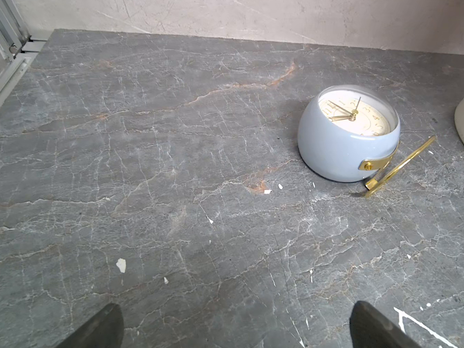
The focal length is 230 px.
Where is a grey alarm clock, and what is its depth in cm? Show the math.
Pixel: (336, 141)
Edges: (304, 110), (391, 159)
Size in pixels = sqrt((391 - 304)**2 + (159 - 110)**2) = 100 px
Actual size ~ 8.3 cm
Distance = focal length * actual size / size in pixels = 230 * 8.3 / 100 = 19.1 cm
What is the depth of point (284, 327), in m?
0.157
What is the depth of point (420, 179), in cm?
24.1
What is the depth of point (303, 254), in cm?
18.5
